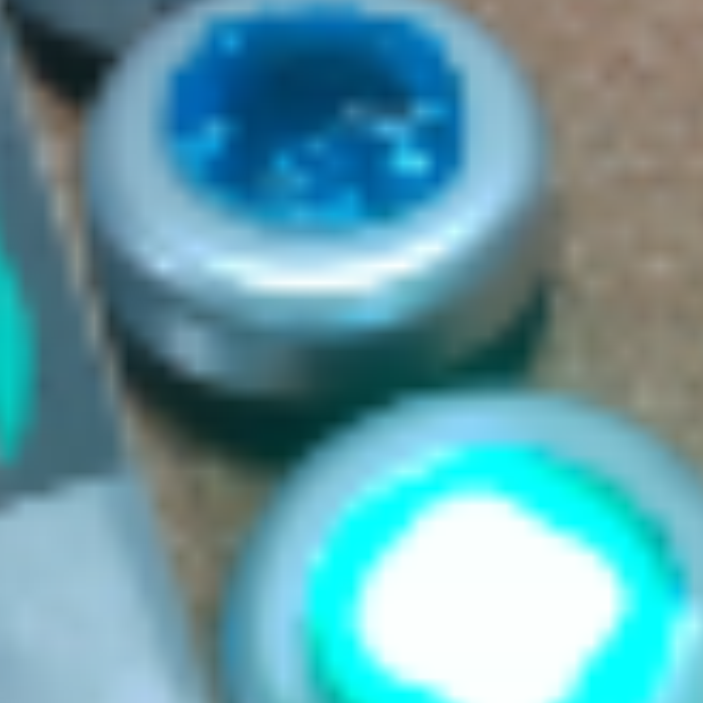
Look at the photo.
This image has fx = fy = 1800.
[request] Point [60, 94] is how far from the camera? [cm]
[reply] 31.5 cm
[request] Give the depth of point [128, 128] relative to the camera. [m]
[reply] 0.255 m
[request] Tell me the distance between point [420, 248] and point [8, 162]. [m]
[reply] 1.136 m
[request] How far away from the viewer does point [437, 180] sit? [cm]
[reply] 24.9 cm
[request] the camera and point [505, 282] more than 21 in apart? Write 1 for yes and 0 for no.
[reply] 0
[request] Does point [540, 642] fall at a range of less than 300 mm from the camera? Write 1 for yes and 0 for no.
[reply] 1
